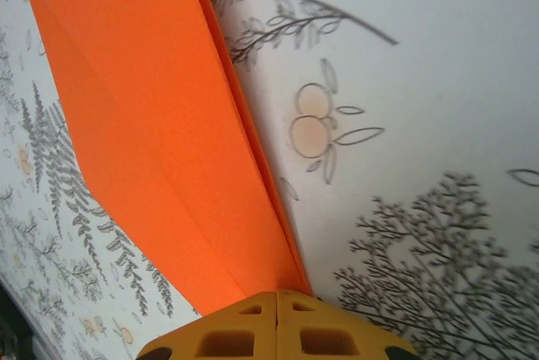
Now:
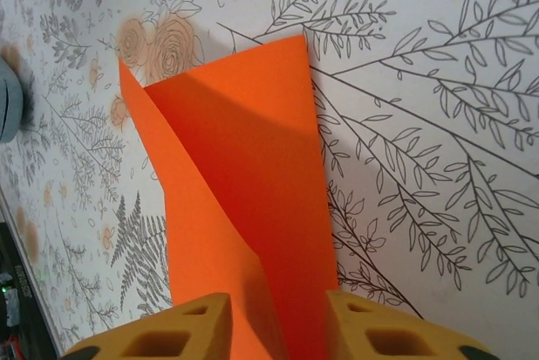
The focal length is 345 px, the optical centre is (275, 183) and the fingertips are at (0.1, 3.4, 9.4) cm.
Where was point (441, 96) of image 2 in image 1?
out of view
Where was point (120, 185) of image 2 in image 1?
[16, 87]
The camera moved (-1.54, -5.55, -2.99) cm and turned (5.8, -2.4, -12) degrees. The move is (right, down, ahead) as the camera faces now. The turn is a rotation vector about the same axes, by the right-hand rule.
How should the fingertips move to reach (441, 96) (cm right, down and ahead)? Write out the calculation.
In image 1: out of view, so can't triangulate
Estimated depth ≈ 9.0 cm
Right of the camera = (x - centre x) × depth / focal length = (441 - 275) × 9.0 / 345 = 4.3 cm
Down from the camera = (y - centre y) × depth / focal length = (96 - 183) × 9.0 / 345 = -2.3 cm
From the fingertips = (right, down, depth) - fingertips = (4.3, -2.3, 9.0) - (0.1, 3.4, 9.4) = (4.2, -5.7, -0.4) cm
Between the fingers? no
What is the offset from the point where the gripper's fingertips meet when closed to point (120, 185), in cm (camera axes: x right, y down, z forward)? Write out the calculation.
In image 1: (16, 87)
Lens distortion: small
With the camera's turn undone = (16, 87) rotated by (-5.8, 2.4, 12) degrees = (65, 79)
Disparity in y = 79 - 185 = -106 px
Pixels from centre = 79 - 183 = -104 px
Depth = (focal length × move down - pixels from centre × move ahead) / disparity = (345 × (-5.55) - (-104) × (-2.99)) / (-106) = (-1914.75 - 310.96) / (-106) = -2225.71 / (-106) = 21.0 cm
Right of the camera = (x - centre x) × depth / focal length = (120 - 275) × 21.0 / 345 = -9.4 cm
Down from the camera = (y - centre y) × depth / focal length = (185 - 183) × 21.0 / 345 = 0.1 cm
From the fingertips = (right, down, depth) - fingertips = (-9.4, 0.1, 21.0) - (0.1, 3.4, 9.4) = (-9.5, -3.3, 11.6) cm
Between the fingers? no
